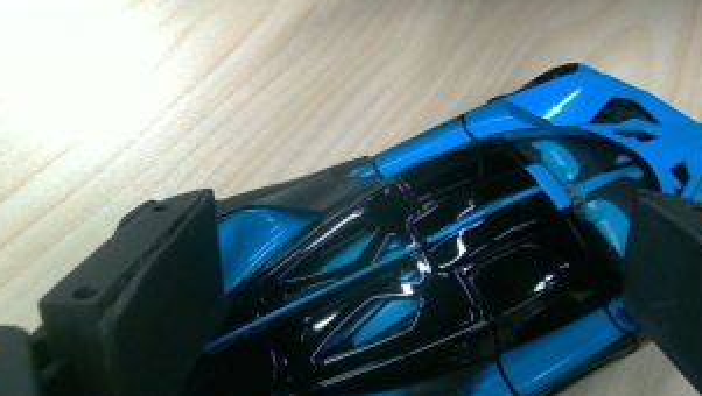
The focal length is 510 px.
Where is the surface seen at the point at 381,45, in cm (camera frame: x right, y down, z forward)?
(1.1, -5.3, 17.3)

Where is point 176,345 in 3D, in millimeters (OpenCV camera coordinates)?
(-25, 21, 73)

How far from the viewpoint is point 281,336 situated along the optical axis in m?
0.087

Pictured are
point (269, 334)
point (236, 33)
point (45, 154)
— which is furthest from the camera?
point (236, 33)

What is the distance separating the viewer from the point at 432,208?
102 mm

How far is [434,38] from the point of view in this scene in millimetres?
174

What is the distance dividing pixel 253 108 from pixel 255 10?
0.049 meters

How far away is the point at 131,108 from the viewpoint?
0.162 meters

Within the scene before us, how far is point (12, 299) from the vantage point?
12.9 centimetres

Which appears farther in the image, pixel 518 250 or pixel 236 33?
pixel 236 33

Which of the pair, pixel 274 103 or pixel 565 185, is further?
pixel 274 103

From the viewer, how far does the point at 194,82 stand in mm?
167

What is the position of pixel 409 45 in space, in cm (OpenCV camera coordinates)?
(2.0, -5.3, 17.3)

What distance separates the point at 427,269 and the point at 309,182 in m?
0.033

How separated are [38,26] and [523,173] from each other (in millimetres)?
178

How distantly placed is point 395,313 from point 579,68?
0.078 meters

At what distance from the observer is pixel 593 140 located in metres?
0.112

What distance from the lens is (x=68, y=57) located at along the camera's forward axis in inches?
6.90

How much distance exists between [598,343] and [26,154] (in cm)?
16.0

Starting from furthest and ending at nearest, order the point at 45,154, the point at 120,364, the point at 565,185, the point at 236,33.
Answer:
the point at 236,33 > the point at 45,154 > the point at 565,185 > the point at 120,364

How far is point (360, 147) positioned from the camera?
15.0cm
